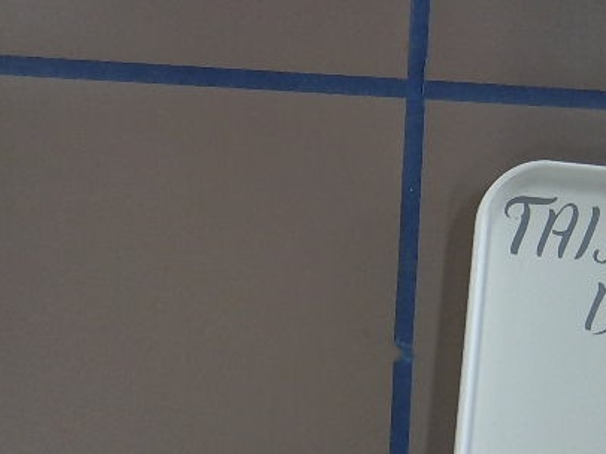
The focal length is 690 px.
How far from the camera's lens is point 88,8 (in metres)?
0.356

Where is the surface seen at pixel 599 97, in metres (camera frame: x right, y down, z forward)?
(0.155, -0.067, 0.366)

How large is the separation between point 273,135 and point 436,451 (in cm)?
18.4

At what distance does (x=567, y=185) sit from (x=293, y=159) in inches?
5.61

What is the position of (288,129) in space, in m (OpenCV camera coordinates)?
(-0.007, -0.050, 0.359)

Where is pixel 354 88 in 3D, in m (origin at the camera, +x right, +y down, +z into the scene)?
(0.027, -0.071, 0.361)

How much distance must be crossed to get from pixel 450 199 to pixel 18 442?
0.253 metres

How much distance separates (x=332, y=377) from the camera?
0.355 metres

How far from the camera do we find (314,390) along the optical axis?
355mm

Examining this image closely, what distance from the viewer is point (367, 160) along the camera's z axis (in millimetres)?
360

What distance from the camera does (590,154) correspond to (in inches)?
14.36

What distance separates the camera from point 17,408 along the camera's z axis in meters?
0.348

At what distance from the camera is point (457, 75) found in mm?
363

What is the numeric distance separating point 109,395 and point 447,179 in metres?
0.205

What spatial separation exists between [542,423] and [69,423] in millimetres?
243

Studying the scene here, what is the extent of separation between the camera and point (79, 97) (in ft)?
1.163

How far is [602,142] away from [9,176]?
1.002ft

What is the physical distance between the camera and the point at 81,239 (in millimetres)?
352
